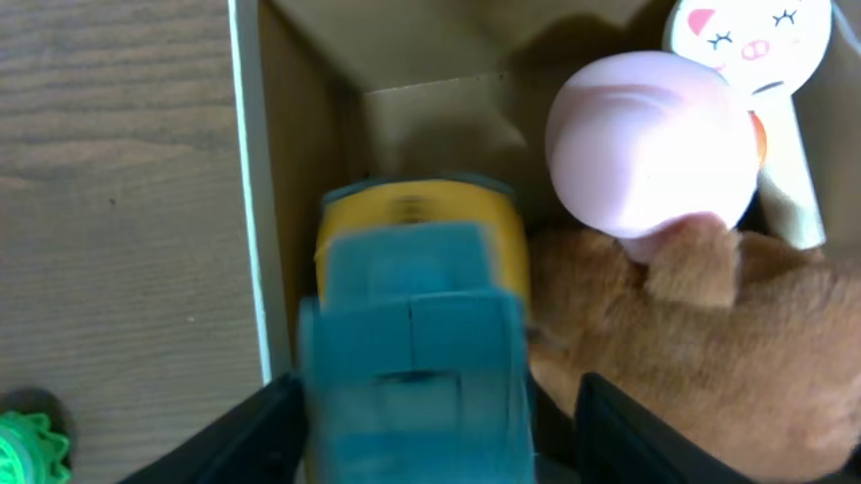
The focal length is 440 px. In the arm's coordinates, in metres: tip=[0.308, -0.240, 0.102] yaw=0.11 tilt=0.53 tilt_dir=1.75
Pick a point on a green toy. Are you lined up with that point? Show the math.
Green toy: pixel (34, 448)
Spot straight below the gripper: (429, 397)
Offset right in the picture ≈ -0.185 m
Offset up in the picture ≈ -0.055 m
Picture right, in the arm's axes = (cos(yaw), sin(yaw)) = (cos(0.11), sin(0.11)) = (0.994, 0.110)
Picture up, in the arm's axes = (-sin(yaw), cos(yaw)) = (-0.110, 0.994)
Move = offset right × picture right + offset up × picture up = -0.185 × (0.994, 0.110) + (-0.055) × (-0.110, 0.994) = (-0.178, -0.075) m
Target = tip + move = (0.308, -0.240) + (-0.178, -0.075) = (0.130, -0.315) m
Length of the move = √((-0.178)² + (-0.075)²) = 0.193 m
Lined up (within 0.02 m)? 0.193 ≥ 0.02, so no
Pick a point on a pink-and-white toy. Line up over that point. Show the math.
Pink-and-white toy: pixel (758, 39)
Spot straight below the gripper: (429, 397)
Offset right in the picture ≈ 0.101 m
Offset up in the picture ≈ 0.102 m
Picture right, in the arm's axes = (cos(yaw), sin(yaw)) = (cos(0.11), sin(0.11)) = (0.994, 0.110)
Picture up, in the arm's axes = (-sin(yaw), cos(yaw)) = (-0.110, 0.994)
Move = offset right × picture right + offset up × picture up = 0.101 × (0.994, 0.110) + 0.102 × (-0.110, 0.994) = (0.089, 0.112) m
Target = tip + move = (0.308, -0.240) + (0.089, 0.112) = (0.397, -0.128) m
Length of the move = √(0.089² + 0.112²) = 0.143 m
Lined up before the move (within 0.02 m)? 0.143 ≥ 0.02, so no
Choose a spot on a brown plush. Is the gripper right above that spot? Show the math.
Brown plush: pixel (719, 330)
Spot straight below the gripper: (429, 397)
Offset right in the picture ≈ 0.078 m
Offset up in the picture ≈ 0.013 m
Picture right, in the arm's axes = (cos(yaw), sin(yaw)) = (cos(0.11), sin(0.11)) = (0.994, 0.110)
Picture up, in the arm's axes = (-sin(yaw), cos(yaw)) = (-0.110, 0.994)
Move = offset right × picture right + offset up × picture up = 0.078 × (0.994, 0.110) + 0.013 × (-0.110, 0.994) = (0.076, 0.022) m
Target = tip + move = (0.308, -0.240) + (0.076, 0.022) = (0.384, -0.218) m
Length of the move = √(0.076² + 0.022²) = 0.079 m
Lined up (within 0.02 m)? 0.079 ≥ 0.02, so no
